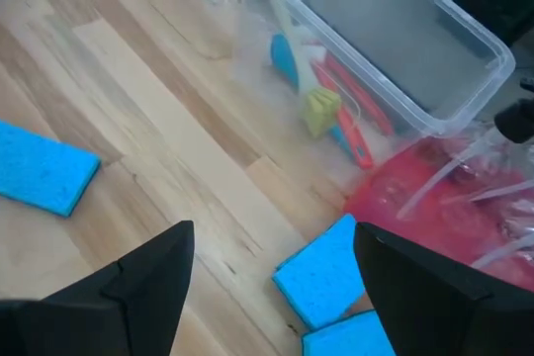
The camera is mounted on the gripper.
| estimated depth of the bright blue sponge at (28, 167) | 28.7 cm |
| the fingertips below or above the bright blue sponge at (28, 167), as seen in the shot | below |
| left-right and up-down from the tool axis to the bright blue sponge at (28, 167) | left 20.7 cm, down 3.5 cm |
